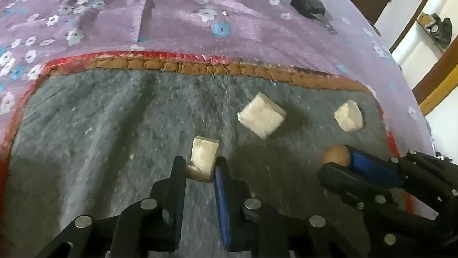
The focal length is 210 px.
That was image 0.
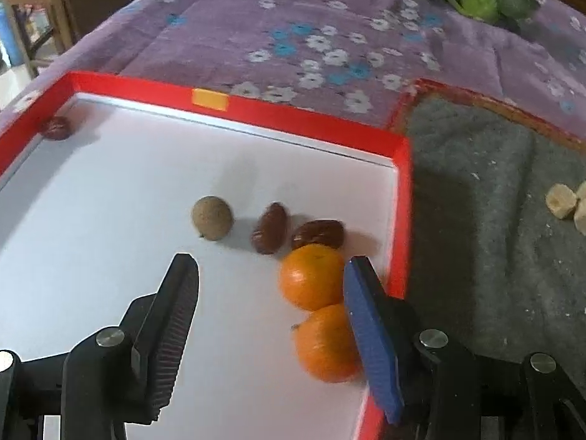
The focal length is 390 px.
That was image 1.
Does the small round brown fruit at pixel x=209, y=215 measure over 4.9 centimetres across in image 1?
No
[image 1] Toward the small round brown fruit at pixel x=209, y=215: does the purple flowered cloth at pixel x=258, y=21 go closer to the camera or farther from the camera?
Closer
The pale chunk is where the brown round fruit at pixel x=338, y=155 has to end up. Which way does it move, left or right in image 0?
Left
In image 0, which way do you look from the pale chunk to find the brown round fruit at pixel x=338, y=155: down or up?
Down
